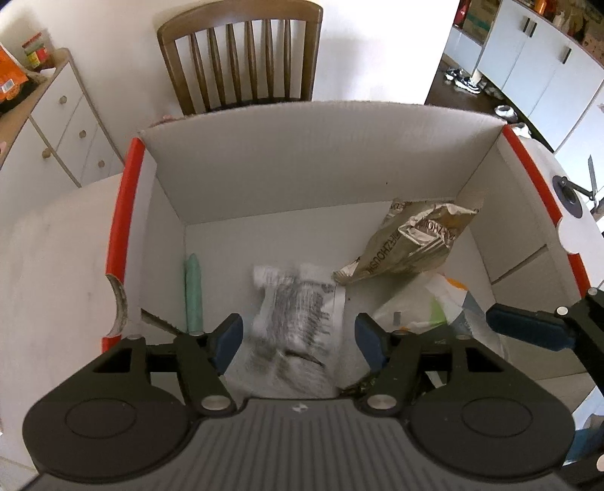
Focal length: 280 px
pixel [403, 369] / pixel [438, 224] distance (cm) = 13.5
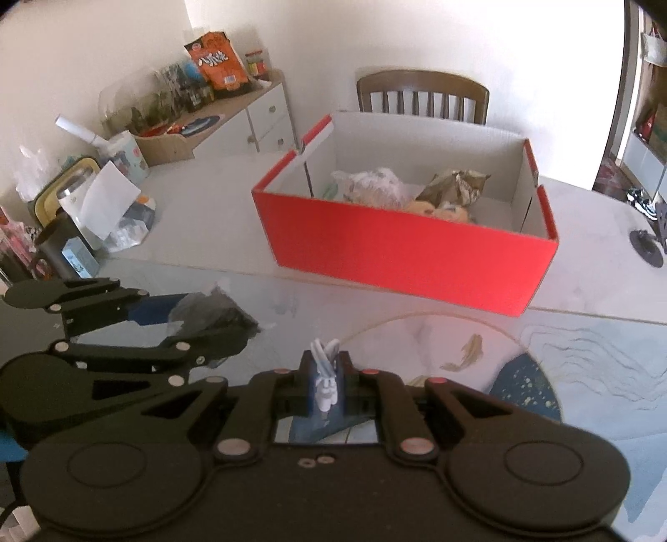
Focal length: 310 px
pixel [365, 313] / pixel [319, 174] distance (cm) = 20.9
